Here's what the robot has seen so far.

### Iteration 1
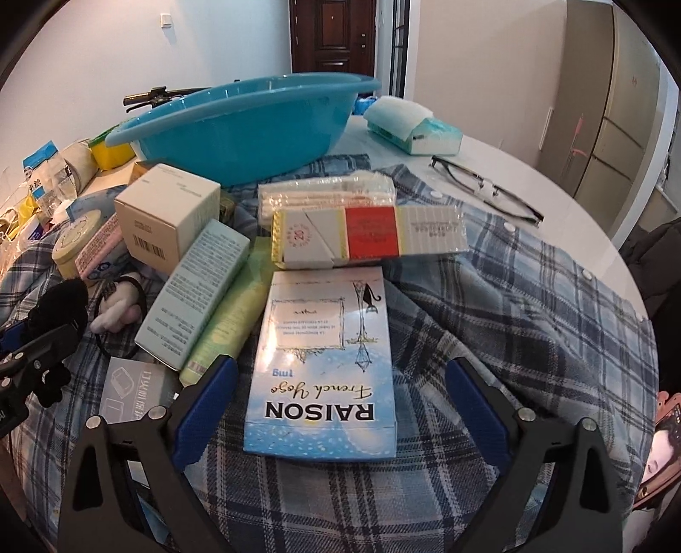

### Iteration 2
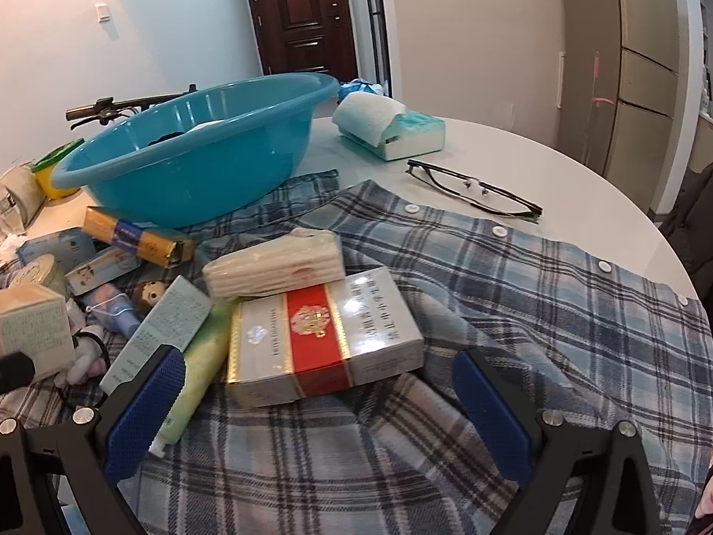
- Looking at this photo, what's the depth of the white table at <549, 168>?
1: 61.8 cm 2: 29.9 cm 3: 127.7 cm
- 2: 29.9 cm
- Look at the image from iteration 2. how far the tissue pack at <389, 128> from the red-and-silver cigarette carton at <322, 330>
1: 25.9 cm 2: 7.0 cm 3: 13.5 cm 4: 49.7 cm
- 1: 25.9 cm
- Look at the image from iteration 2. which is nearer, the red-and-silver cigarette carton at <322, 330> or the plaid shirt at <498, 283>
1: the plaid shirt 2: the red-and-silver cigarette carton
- 2: the red-and-silver cigarette carton
